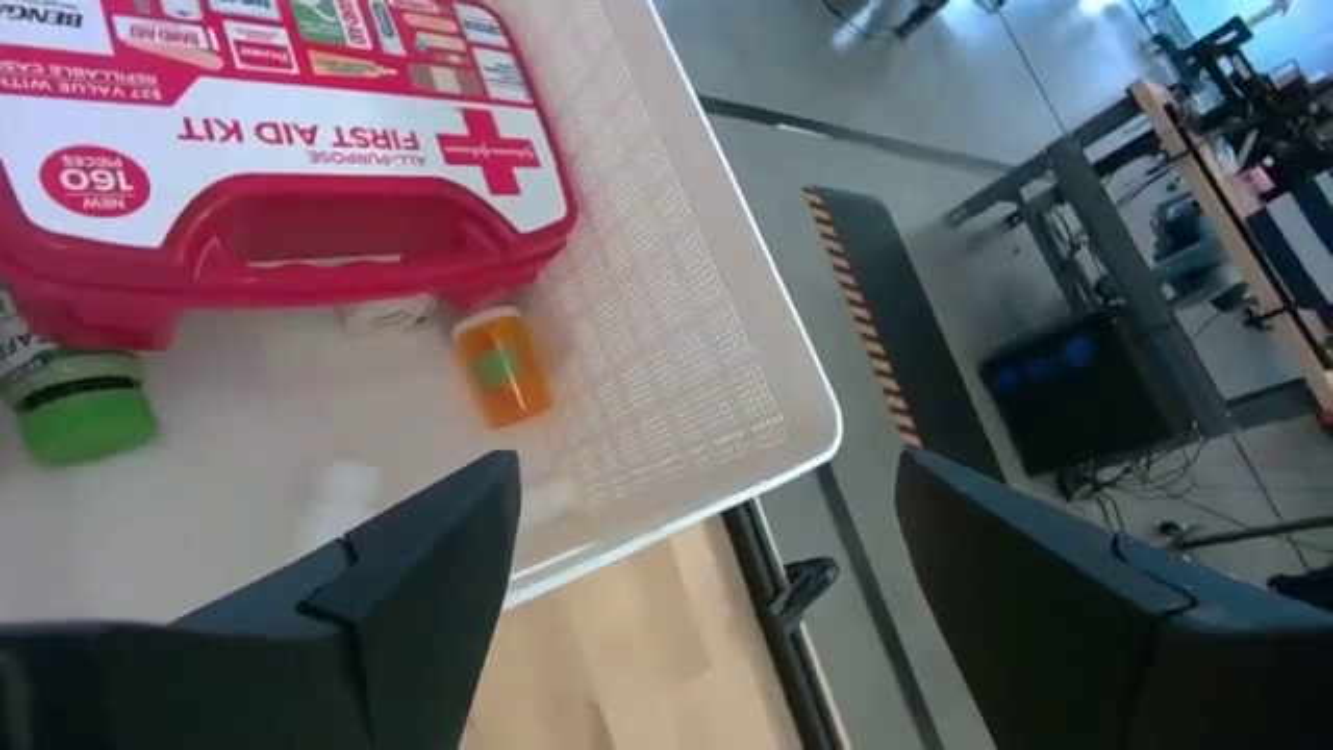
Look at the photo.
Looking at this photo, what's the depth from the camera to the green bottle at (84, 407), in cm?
The depth is 27.7 cm.
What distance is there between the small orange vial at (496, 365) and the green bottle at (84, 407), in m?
My estimate is 0.179 m.
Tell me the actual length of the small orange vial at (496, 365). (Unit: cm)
Looks like 6.4 cm.
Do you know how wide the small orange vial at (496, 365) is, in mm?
Approximately 41 mm.
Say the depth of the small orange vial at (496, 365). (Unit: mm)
The camera is 378 mm from the small orange vial at (496, 365).
